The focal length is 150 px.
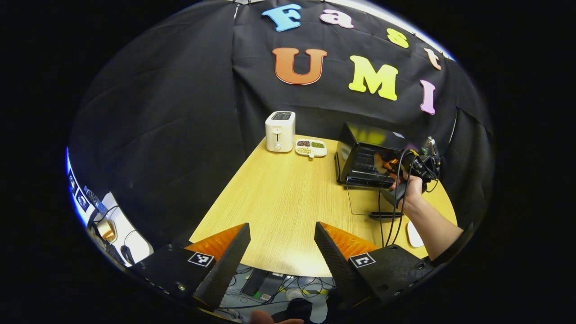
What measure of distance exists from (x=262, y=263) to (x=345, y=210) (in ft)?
0.942

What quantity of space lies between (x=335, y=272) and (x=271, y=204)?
343mm

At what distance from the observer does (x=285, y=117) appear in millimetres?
607

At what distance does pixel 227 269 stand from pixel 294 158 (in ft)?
1.829

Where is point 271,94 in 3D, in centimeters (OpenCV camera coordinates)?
(-7.2, -48.6, 72.2)

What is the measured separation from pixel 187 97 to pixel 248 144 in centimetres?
55.7

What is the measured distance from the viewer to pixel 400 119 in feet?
2.123

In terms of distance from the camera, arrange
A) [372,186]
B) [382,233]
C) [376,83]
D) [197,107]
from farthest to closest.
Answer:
1. [376,83]
2. [197,107]
3. [372,186]
4. [382,233]

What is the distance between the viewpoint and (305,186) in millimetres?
481

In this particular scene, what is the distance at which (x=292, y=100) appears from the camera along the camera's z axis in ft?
2.416

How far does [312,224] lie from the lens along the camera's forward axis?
361mm

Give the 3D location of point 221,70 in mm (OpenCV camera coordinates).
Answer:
(-307, -554, 499)

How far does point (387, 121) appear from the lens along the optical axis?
2.244 ft

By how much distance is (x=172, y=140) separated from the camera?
46.1 cm

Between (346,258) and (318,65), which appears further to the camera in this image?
(318,65)

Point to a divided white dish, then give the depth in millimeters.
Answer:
(311,147), 672 millimeters

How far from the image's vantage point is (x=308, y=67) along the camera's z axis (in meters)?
0.594

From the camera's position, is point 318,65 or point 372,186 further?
point 318,65

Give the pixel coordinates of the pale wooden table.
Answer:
(279, 202)

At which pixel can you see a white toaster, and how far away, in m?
(279,131), 0.558 m
